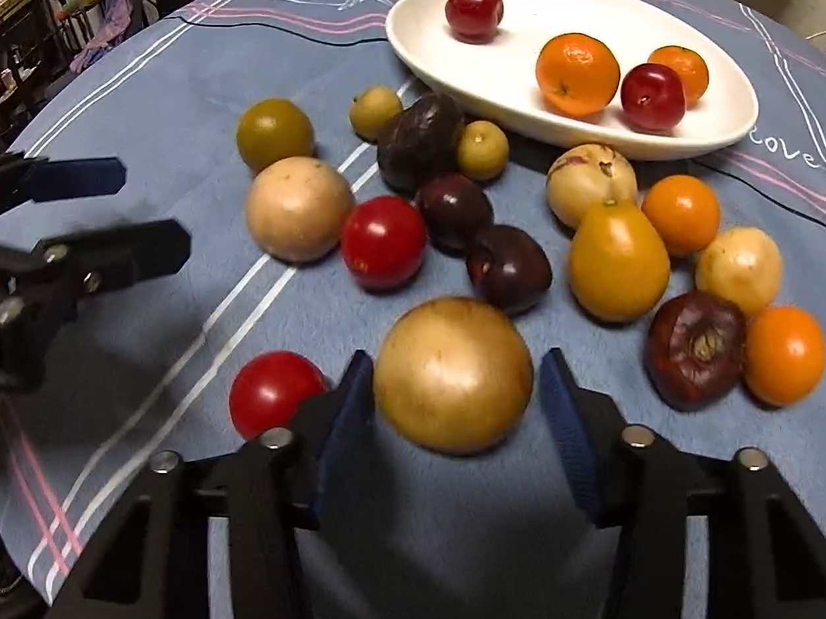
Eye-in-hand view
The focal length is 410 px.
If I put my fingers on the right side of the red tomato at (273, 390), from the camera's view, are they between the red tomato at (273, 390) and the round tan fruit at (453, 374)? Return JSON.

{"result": "yes"}

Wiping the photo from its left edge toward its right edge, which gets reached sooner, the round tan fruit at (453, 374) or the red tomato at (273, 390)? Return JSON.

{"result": "the red tomato"}

